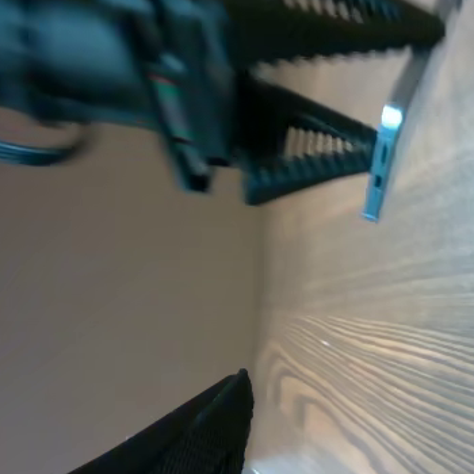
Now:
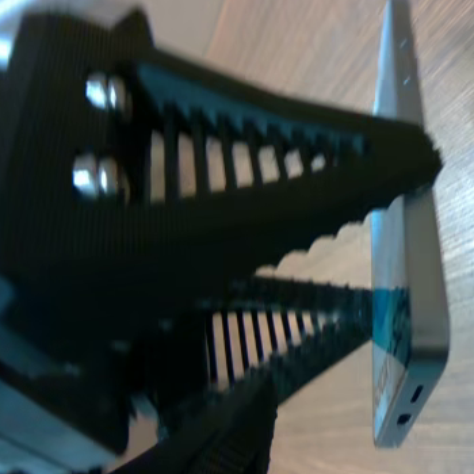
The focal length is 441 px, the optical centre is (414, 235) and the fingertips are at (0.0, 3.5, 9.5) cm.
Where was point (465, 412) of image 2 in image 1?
[454, 267]
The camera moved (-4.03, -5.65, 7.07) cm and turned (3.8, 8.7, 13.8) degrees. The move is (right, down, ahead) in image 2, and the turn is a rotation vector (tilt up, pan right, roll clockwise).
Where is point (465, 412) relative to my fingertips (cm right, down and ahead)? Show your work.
In image 1: (454, 267)
Lens distortion: small
With the camera's turn undone = (454, 267) rotated by (-3.8, -8.7, -13.8) degrees = (398, 294)
Disparity in y = 294 − 412 = -118 px
Pixels from centre = 294 − 235 = 59 px
Depth = (focal length × move down − pixels from centre × move ahead) ÷ disparity = (441 × (-5.65) − 59 × 7.07) ÷ (-118) = (-2491.65 − 417.13) ÷ (-118) = -2908.78 ÷ (-118) = 24.7 cm
Right of the camera = (x − centre x) × depth ÷ focal length = (465 − 414) × 24.7 ÷ 441 = 2.9 cm
Down from the camera = (y − centre y) × depth ÷ focal length = (412 − 235) × 24.7 ÷ 441 = 9.9 cm
From the fingertips = (right, down, depth) − fingertips = (2.9, 9.9, 24.7) − (0.0, 3.5, 9.5) = (2.9, 6.4, 15.2) cm
Between the fingers? no
